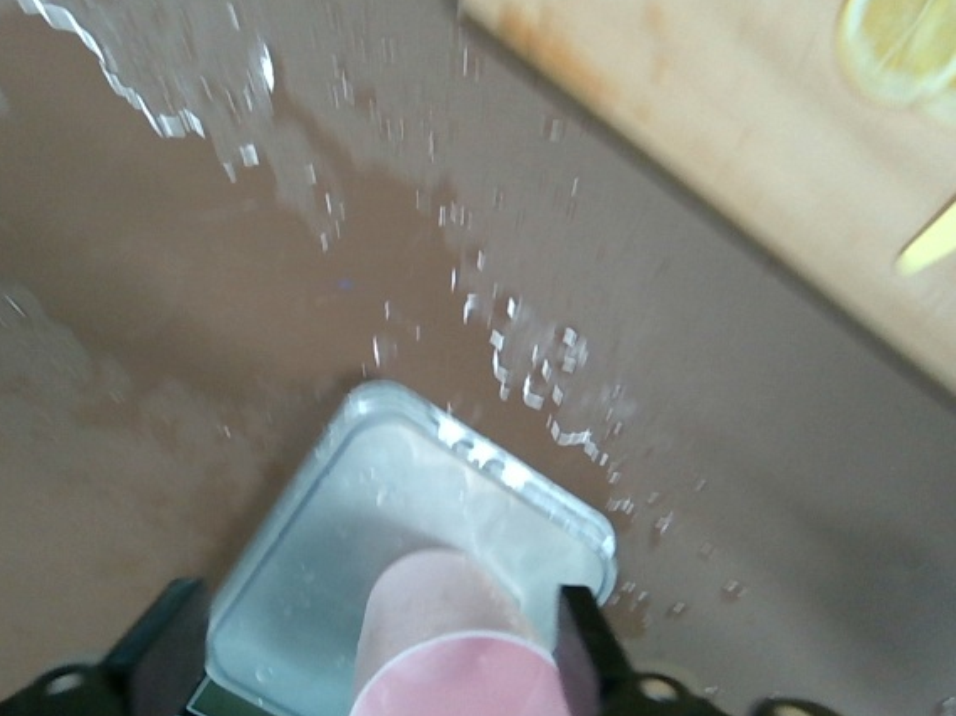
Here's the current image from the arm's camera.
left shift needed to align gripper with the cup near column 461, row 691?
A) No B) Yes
A) No
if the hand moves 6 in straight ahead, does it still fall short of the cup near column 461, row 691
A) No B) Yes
A) No
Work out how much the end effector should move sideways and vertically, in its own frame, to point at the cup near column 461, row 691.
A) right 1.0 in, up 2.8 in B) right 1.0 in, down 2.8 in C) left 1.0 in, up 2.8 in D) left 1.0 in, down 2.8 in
B) right 1.0 in, down 2.8 in
